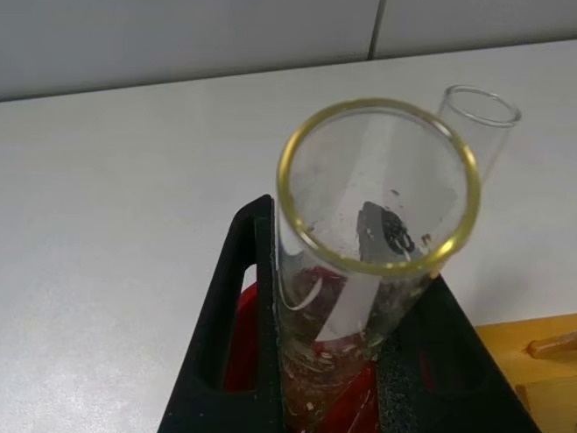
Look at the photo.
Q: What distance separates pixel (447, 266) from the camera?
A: 11.2 in
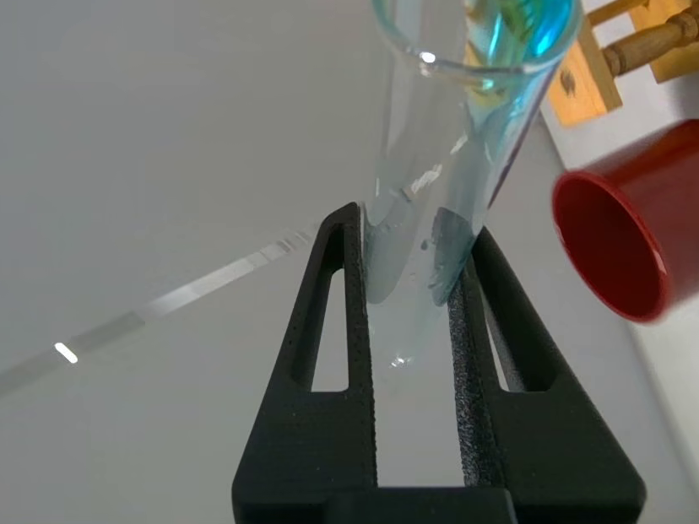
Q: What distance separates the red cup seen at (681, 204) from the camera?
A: 8.9 in
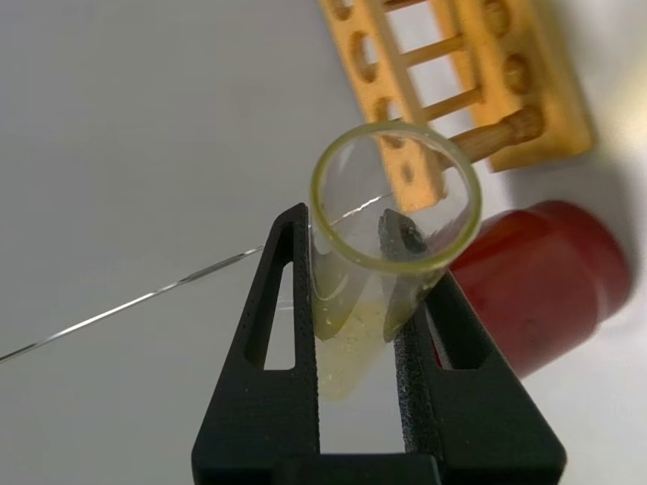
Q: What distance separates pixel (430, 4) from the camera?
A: 10.5 in
